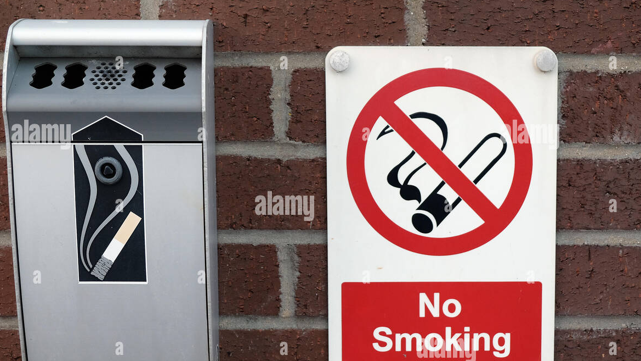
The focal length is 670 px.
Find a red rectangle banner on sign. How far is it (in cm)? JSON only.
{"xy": [441, 325], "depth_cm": 60.8}
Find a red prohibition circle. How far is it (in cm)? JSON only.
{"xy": [492, 216], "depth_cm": 59.9}
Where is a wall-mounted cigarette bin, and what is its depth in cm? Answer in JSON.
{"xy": [113, 208], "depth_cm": 52.1}
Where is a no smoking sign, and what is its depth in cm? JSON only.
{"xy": [440, 215], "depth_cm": 59.8}
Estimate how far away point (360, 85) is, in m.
0.593
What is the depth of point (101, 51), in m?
0.530
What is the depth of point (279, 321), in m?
0.618
